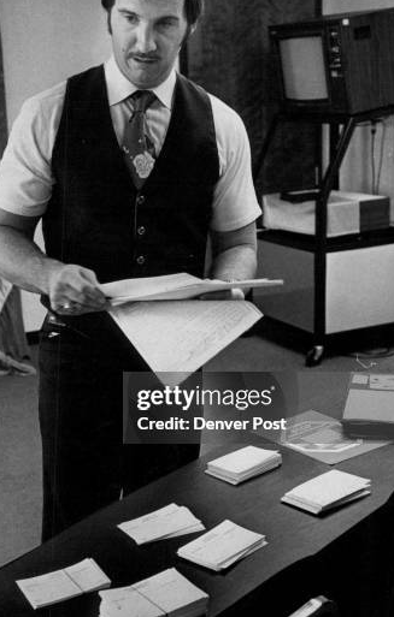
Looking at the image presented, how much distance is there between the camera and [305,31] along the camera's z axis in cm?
341

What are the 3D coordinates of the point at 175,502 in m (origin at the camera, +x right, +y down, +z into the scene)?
(-0.03, 0.29, 1.26)

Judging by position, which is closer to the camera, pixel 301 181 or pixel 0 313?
pixel 0 313

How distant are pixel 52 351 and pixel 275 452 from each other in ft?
1.35

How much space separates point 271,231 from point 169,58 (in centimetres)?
247

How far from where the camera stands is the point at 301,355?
3663 mm

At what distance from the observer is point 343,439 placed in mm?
1482

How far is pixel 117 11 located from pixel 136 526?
0.80 m

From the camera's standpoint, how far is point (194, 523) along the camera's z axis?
118cm

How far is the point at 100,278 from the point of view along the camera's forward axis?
1394mm

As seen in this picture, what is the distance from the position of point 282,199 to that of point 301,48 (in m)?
0.64

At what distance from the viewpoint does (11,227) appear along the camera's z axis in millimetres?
1382

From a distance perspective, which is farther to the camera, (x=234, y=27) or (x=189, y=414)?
(x=234, y=27)

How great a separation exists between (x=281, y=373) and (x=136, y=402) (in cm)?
200

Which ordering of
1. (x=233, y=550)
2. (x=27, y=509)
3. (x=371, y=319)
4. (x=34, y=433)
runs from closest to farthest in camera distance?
(x=233, y=550) < (x=27, y=509) < (x=34, y=433) < (x=371, y=319)

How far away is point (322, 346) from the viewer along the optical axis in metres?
3.54

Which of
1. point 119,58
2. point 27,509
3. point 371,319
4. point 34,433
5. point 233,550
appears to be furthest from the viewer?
point 371,319

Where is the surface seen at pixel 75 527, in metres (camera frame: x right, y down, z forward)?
(-0.17, 0.31, 1.18)

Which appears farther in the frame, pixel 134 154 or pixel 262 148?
pixel 262 148

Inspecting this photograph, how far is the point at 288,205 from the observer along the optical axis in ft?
12.1

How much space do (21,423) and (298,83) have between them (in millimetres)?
1848

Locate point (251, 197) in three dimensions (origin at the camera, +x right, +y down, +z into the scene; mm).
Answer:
(97, -199, 1505)

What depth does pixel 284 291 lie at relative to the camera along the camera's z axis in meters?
3.80
